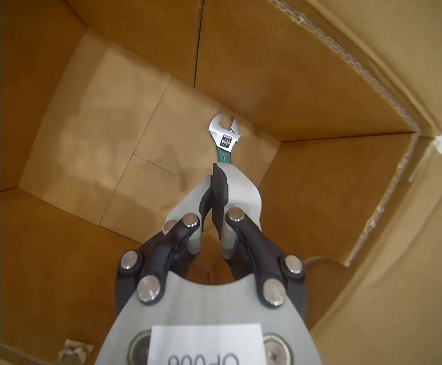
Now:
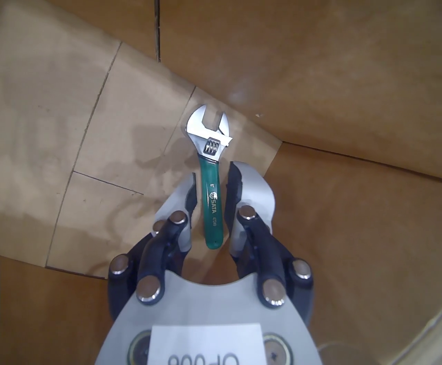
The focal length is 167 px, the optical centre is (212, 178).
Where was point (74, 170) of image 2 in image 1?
[134, 153]
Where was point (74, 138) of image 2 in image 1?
[138, 131]
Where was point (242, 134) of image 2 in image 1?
[250, 135]
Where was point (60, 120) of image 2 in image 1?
[132, 120]
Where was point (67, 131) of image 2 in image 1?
[135, 127]
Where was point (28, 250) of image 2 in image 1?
[90, 210]
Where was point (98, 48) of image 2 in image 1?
[159, 79]
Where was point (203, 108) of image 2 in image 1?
[220, 115]
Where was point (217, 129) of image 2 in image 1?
[230, 129]
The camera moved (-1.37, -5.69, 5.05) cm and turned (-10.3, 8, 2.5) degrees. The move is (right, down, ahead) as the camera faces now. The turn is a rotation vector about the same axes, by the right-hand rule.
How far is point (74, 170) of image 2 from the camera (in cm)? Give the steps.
Match in image 1: (134, 153)
Lens distortion: small
With the camera's turn undone = (134, 153) rotated by (10.3, -8, -2.5) degrees = (97, 122)
Disparity in y = 122 - 170 = -48 px
Pixels from centre = 122 - 178 = -56 px
Depth = (focal length * move down - pixels from centre * move ahead) / disparity = (167 * (-5.69) - (-56) * 5.05) / (-48) = (-950.23 - (-282.8)) / (-48) = -667.43 / (-48) = 13.9 cm
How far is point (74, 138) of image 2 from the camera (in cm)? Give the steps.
Match in image 1: (138, 131)
Lens distortion: small
With the camera's turn undone = (138, 131) rotated by (10.3, -8, -2.5) degrees = (98, 95)
Disparity in y = 95 - 138 = -43 px
Pixels from centre = 95 - 178 = -83 px
Depth = (focal length * move down - pixels from centre * move ahead) / disparity = (167 * (-5.69) - (-83) * 5.05) / (-43) = (-950.23 - (-419.15)) / (-43) = -531.08 / (-43) = 12.4 cm
